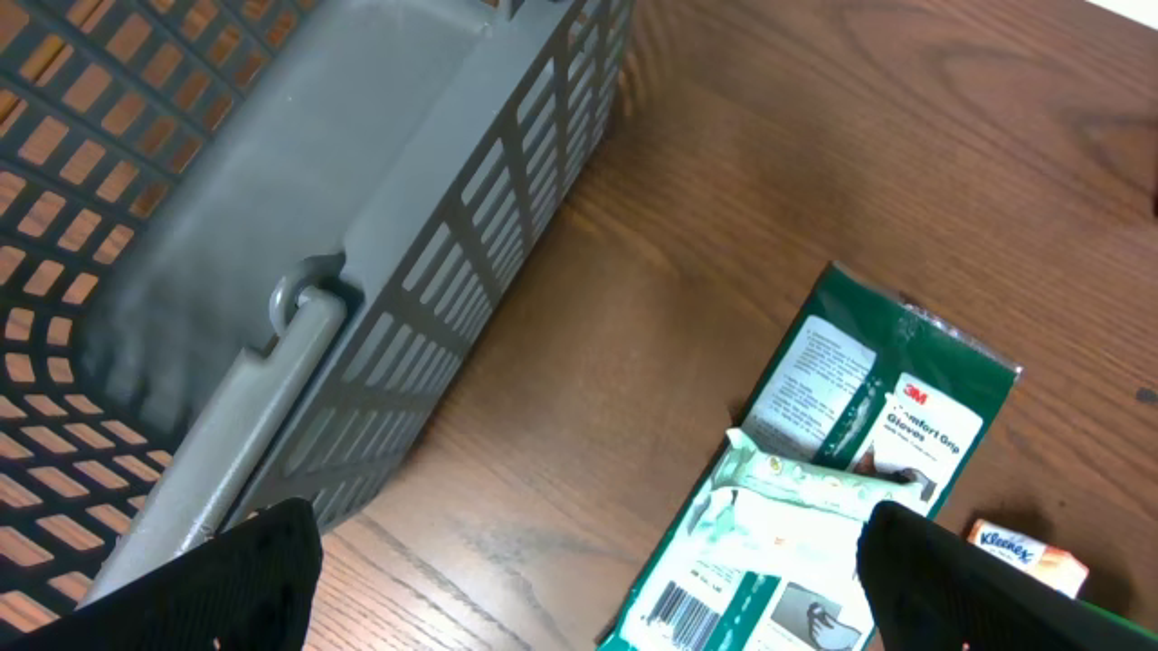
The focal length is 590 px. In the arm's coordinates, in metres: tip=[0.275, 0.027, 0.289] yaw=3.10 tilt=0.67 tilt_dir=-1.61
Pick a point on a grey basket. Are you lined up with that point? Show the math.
Grey basket: at (272, 232)
Where the gripper would land if lowered straight down: (579, 476)
Error right in the picture ≈ -0.214 m
Error up in the picture ≈ 0.161 m
Picture right, in the arm's axes = (cos(yaw), sin(yaw)) = (cos(3.10), sin(3.10)) = (-0.999, 0.042)
Picture up, in the arm's axes = (-sin(yaw), cos(yaw)) = (-0.042, -0.999)
Move = error right × picture right + error up × picture up = -0.214 × (-0.999, 0.042) + 0.161 × (-0.042, -0.999) = (0.207, -0.170) m
Target = tip + move = (0.275, 0.027) + (0.207, -0.170) = (0.482, -0.143) m
Distance to move = √(0.207² + (-0.170)²) = 0.268 m
Lined up (within 0.02 m)? 0.268 ≥ 0.02, so no
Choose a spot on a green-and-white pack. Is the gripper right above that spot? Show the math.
Green-and-white pack: at (882, 389)
Where the gripper would land if lowered straight down: (579, 476)
Error right in the picture ≈ 0.196 m
Error up in the picture ≈ 0.057 m
Picture right, in the arm's axes = (cos(yaw), sin(yaw)) = (cos(3.10), sin(3.10)) = (-0.999, 0.042)
Picture up, in the arm's axes = (-sin(yaw), cos(yaw)) = (-0.042, -0.999)
Move = error right × picture right + error up × picture up = 0.196 × (-0.999, 0.042) + 0.057 × (-0.042, -0.999) = (-0.198, -0.049) m
Target = tip + move = (0.275, 0.027) + (-0.198, -0.049) = (0.077, -0.022) m
Distance to move = √((-0.198)² + (-0.049)²) = 0.204 m
Lined up (within 0.02 m)? 0.204 ≥ 0.02, so no
